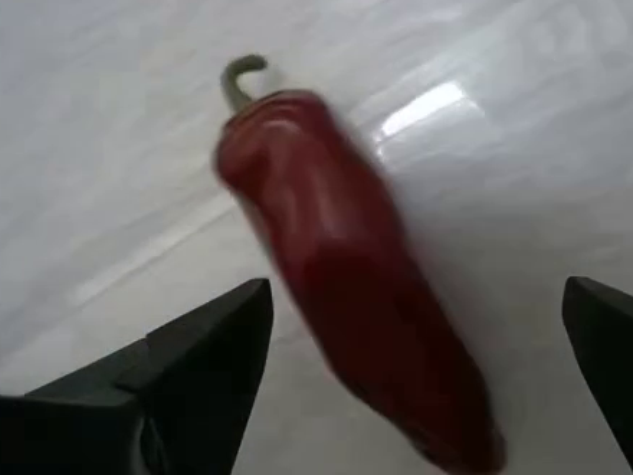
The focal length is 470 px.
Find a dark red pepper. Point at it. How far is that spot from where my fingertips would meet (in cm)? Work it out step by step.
Where the fingertips would meet: at (417, 302), depth ~ 11.0 cm
Dark red pepper: at (347, 268), depth ~ 11.1 cm
Forward = object depth - fingertip depth = 11.1 - 11.0 = 0.1 cm
Right of the fingertips ~ -1.7 cm
Down from the fingertips ~ -0.8 cm
Distance = sqrt(forward**2 + right**2 + down**2) = sqrt(0.1**2 + (-1.7)**2 + (-0.8)**2) = 1.9 cm
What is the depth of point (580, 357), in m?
0.10
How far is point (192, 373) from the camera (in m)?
0.07
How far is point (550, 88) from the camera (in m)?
0.14
